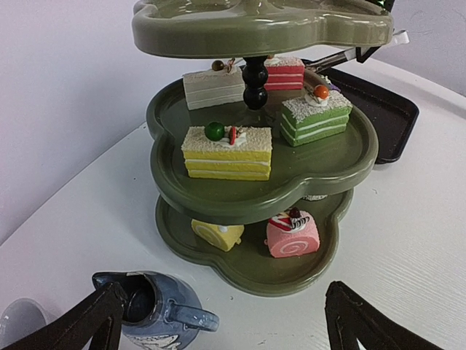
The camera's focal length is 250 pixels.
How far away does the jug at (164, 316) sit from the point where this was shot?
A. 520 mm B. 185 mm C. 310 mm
B
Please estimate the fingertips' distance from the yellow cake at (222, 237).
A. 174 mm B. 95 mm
A
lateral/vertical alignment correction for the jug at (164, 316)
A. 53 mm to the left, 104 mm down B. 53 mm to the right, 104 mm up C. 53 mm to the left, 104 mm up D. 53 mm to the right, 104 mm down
A
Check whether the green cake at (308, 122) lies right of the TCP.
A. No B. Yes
B
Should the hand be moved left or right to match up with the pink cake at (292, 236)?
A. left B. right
B
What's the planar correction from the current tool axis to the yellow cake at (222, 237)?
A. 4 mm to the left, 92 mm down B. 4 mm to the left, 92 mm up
A
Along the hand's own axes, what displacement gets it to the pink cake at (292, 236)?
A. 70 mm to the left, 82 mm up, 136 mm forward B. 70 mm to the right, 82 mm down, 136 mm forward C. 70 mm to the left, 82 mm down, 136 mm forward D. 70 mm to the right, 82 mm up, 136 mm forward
B
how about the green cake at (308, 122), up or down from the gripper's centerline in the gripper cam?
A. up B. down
A
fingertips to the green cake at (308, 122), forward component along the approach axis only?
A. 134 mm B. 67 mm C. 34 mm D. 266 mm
A
